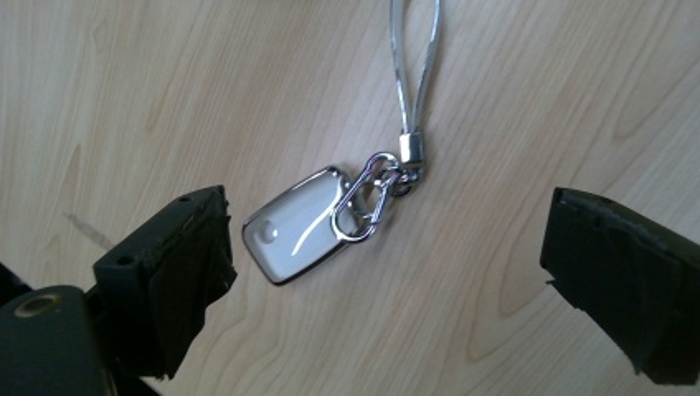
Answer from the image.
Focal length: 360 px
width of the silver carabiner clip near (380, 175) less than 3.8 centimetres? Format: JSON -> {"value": true}
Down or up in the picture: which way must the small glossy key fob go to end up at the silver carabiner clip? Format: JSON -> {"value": "up"}
